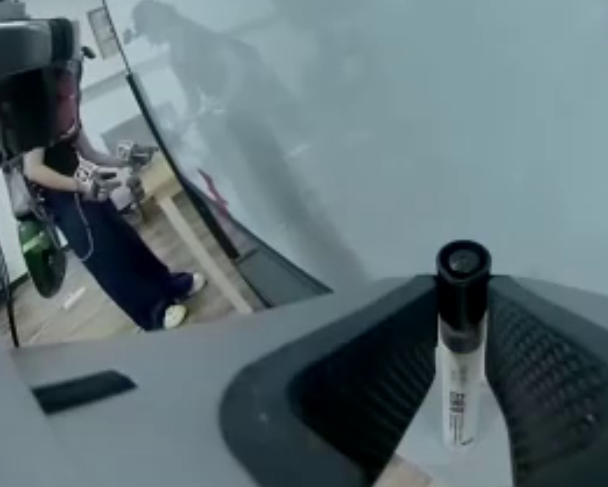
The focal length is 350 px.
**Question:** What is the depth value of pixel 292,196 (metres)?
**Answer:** 0.276 metres.

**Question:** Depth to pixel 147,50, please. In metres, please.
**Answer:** Approximately 0.498 metres.

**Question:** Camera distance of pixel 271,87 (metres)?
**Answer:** Roughly 0.189 metres.

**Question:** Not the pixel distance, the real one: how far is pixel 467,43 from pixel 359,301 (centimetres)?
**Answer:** I'd say 7.4 centimetres.

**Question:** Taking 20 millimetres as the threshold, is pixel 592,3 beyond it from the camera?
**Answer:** yes

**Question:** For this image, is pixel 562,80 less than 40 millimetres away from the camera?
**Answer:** no

